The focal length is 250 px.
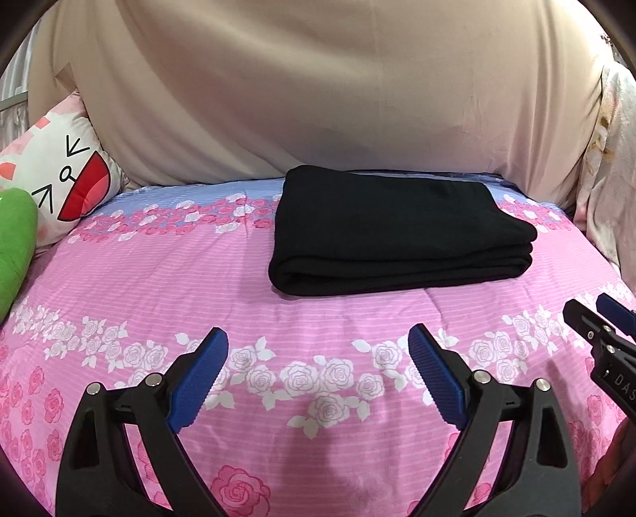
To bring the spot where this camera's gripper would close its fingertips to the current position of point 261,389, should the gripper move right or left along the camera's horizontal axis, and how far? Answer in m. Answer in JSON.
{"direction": "left", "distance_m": 0.036}

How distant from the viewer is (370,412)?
12.6 cm

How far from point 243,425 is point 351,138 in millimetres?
407

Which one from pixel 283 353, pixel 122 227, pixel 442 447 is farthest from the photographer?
pixel 122 227

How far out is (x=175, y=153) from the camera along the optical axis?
41.0cm

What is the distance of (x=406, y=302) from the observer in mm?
203

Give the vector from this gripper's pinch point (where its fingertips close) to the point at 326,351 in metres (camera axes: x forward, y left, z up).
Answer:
(0.035, -0.007, -0.032)

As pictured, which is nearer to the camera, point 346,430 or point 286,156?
point 346,430

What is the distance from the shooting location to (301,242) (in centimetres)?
19.5

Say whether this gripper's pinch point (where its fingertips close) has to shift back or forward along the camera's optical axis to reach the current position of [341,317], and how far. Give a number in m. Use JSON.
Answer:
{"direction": "forward", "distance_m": 0.060}

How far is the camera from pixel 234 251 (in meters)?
0.274

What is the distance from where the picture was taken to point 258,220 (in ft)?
1.102

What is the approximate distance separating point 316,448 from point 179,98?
1.711ft

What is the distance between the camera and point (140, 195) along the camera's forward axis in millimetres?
461

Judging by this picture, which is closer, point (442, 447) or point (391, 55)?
point (442, 447)

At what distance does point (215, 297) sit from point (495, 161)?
576 mm

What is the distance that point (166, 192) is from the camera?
1.521 feet

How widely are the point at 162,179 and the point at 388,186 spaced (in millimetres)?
493

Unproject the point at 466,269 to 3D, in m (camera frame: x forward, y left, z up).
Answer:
(0.210, -0.149, -0.011)

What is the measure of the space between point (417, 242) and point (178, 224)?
33.9 cm

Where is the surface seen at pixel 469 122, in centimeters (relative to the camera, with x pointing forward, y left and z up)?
(32.5, -27.5, 24.4)

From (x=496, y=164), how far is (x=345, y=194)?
1.363 feet

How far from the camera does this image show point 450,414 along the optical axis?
62 mm

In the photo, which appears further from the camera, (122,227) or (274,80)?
(122,227)

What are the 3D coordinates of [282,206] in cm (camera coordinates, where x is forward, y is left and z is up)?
(25.2, 3.6, 5.4)

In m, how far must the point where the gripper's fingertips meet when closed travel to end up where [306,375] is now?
0.049

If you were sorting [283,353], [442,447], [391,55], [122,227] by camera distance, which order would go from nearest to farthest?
[442,447]
[283,353]
[391,55]
[122,227]
